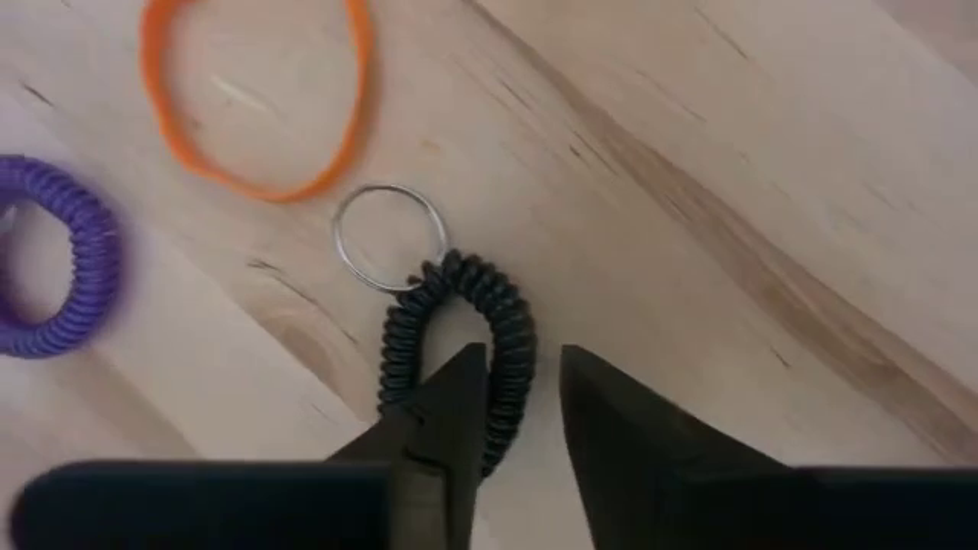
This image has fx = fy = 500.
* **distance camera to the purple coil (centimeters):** 12.6
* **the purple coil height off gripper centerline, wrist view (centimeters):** up by 3.4
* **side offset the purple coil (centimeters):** left by 12.6
